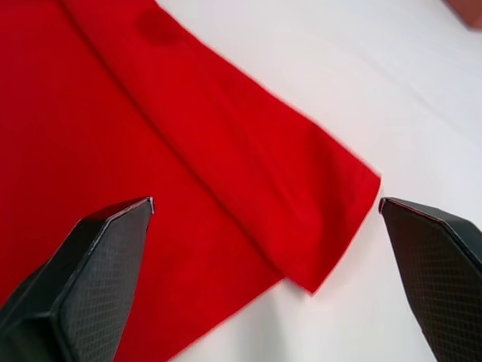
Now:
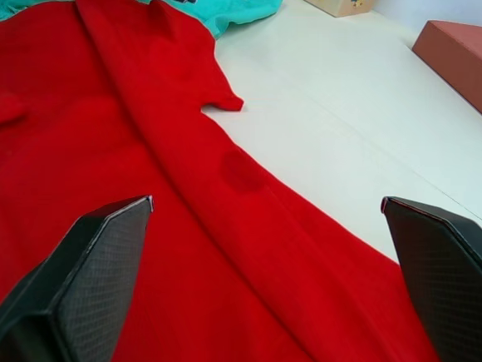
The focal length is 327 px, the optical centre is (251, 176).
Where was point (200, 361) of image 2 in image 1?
[92, 182]
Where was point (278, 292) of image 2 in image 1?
[180, 133]
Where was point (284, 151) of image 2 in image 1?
[217, 22]
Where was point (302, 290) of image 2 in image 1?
[204, 133]
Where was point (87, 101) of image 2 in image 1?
out of view
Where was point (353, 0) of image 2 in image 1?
out of view
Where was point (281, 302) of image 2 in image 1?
[181, 141]
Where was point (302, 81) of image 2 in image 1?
out of view
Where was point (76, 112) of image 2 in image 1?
out of view
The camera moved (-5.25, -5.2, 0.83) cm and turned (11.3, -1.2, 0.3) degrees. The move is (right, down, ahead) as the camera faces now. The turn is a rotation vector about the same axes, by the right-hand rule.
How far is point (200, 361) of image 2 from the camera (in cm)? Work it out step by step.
In image 1: (92, 182)
Lens distortion: small
With the camera's turn undone = (92, 182) rotated by (-11.3, 1.2, -0.3) degrees = (97, 248)
Shift in y = 248 − 361 = -113 px
Pixels from centre = 248 − 176 = 72 px
Depth = (focal length × move down − pixels from centre × move ahead) / shift = (327 × (-5.2) − 72 × 0.83) / (-113) = (-1700.4 − 59.76) / (-113) = -1760.16 / (-113) = 15.6 cm
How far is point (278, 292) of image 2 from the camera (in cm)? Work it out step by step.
In image 1: (180, 133)
Lens distortion: small
With the camera's turn undone = (180, 133) rotated by (-11.3, 1.2, -0.3) degrees = (188, 198)
Shift in y = 198 − 292 = -94 px
Pixels from centre = 198 − 176 = 22 px
Depth = (focal length × move down − pixels from centre × move ahead) / shift = (327 × (-5.2) − 22 × 0.83) / (-94) = (-1700.4 − 18.26) / (-94) = -1718.66 / (-94) = 18.3 cm
